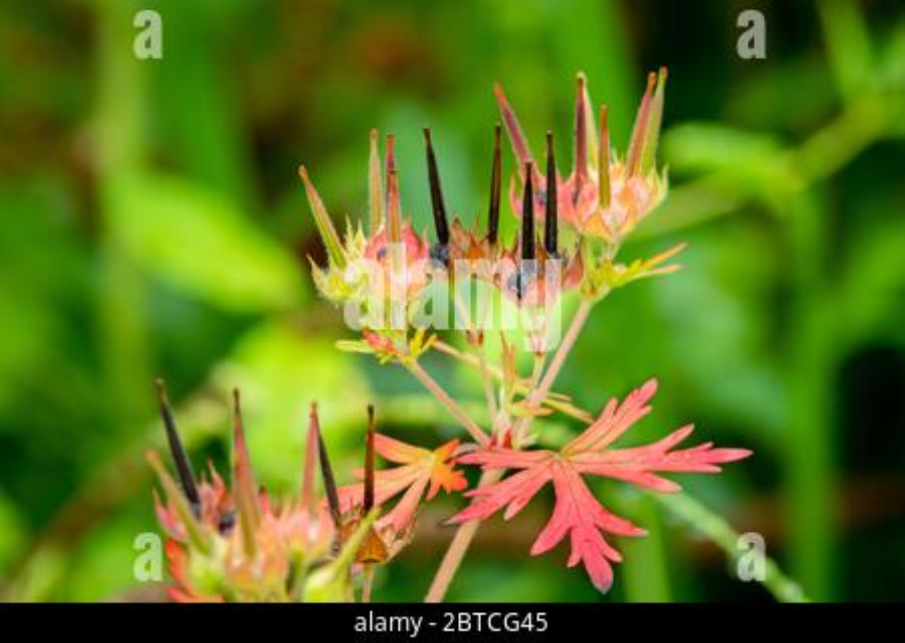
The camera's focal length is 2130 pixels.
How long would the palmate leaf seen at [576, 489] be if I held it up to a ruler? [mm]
32
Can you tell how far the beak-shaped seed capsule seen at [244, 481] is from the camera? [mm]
204
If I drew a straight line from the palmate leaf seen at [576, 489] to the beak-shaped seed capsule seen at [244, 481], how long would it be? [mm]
40
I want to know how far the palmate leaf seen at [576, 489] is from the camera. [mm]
227
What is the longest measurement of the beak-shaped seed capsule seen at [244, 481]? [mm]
16
